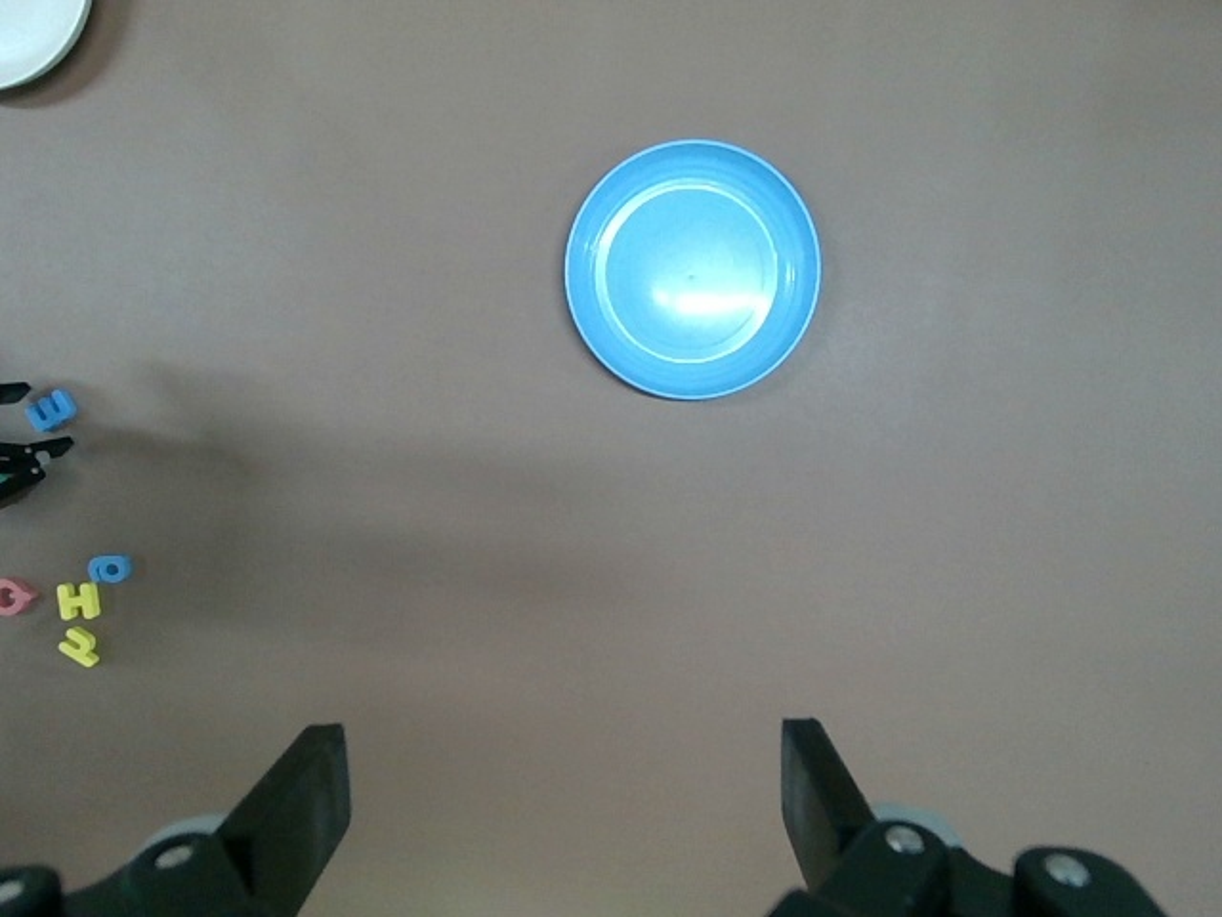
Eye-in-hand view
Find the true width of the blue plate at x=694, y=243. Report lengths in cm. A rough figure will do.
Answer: 20
